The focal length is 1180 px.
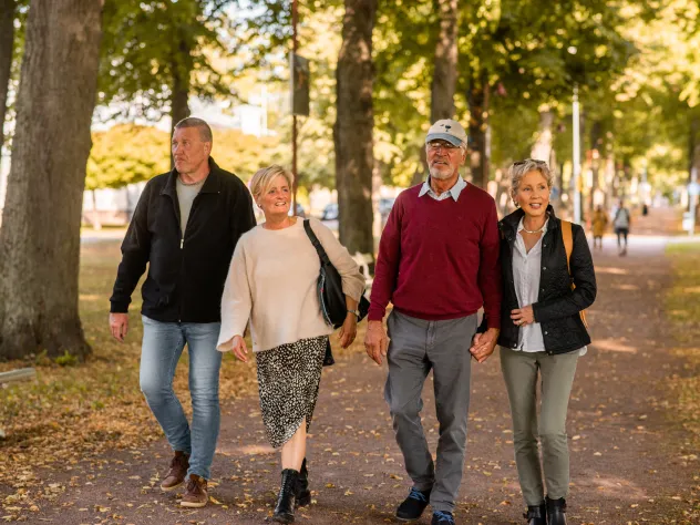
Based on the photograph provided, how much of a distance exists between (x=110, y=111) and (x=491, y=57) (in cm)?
989

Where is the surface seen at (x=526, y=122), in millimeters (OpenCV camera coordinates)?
(5753, -4563, 38438)

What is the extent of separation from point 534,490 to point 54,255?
726cm

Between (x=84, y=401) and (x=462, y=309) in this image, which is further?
(x=84, y=401)

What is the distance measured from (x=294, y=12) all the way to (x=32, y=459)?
885cm

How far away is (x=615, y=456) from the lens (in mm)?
8250

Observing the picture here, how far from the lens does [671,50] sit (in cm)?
2905

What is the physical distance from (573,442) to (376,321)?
3385 millimetres

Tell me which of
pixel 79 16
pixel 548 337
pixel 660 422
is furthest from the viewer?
pixel 79 16

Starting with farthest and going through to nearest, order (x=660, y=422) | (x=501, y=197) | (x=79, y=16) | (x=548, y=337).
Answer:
(x=501, y=197), (x=79, y=16), (x=660, y=422), (x=548, y=337)

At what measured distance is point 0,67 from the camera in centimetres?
1702

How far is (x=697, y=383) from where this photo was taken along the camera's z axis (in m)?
11.9

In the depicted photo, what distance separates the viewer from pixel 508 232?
19.2ft

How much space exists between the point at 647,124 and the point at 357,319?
5678cm

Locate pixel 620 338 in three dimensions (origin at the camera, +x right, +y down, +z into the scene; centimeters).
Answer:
(371, 104, 1617)

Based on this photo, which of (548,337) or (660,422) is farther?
(660,422)

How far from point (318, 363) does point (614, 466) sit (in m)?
2.70

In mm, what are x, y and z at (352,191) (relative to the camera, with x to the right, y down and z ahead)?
(47, -1217, 20109)

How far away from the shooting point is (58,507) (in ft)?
20.8

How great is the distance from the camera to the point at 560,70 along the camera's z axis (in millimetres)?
26406

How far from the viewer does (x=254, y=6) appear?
2275 centimetres

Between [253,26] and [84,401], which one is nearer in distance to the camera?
[84,401]

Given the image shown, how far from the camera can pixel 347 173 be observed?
19953 millimetres
